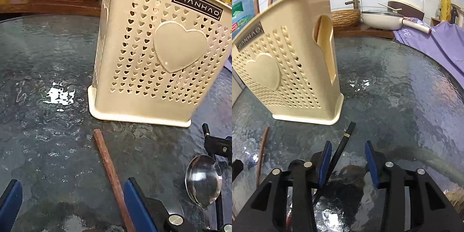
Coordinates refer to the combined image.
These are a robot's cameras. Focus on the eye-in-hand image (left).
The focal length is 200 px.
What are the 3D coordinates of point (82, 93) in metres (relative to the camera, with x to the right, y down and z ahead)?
(-0.043, -0.028, 0.250)

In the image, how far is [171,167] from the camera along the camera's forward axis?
0.646ft

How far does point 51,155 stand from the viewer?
0.17m

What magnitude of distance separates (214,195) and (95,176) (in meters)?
0.12

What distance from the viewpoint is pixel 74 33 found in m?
0.41

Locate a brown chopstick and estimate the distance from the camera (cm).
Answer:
(112,174), 16.6 cm

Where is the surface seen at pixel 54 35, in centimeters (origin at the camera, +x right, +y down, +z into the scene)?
(-12.3, -17.2, 38.3)

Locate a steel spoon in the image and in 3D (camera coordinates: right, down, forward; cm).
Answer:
(203, 183), at (8.4, 6.0, 16.7)

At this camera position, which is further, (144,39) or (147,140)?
(147,140)

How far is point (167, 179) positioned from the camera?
0.18 meters

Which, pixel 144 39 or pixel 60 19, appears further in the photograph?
pixel 60 19

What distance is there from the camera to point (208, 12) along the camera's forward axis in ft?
0.48

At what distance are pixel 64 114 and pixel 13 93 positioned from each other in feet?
0.24

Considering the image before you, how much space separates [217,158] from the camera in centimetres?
22.6

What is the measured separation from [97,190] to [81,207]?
0.067ft

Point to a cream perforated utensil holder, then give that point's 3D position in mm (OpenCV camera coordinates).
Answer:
(158, 63), at (41, -49, 181)

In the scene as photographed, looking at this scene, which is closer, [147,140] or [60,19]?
[147,140]

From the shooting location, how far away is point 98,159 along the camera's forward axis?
7.13 inches

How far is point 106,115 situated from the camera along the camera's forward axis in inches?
8.60

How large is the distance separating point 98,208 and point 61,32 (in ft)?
1.26
